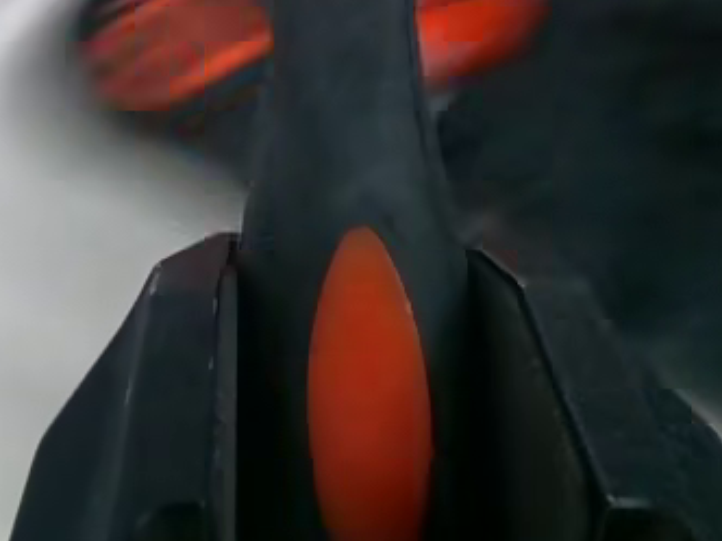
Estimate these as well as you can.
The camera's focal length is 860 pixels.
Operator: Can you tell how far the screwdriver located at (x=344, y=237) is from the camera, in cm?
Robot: 7.5 cm
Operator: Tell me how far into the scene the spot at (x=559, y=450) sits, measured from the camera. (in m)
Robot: 0.063 m
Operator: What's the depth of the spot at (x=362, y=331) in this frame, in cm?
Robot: 7.2 cm
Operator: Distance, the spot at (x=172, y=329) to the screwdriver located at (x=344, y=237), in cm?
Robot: 1.7 cm
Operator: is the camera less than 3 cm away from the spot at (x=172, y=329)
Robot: No
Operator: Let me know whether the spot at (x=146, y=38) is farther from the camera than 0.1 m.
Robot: Yes
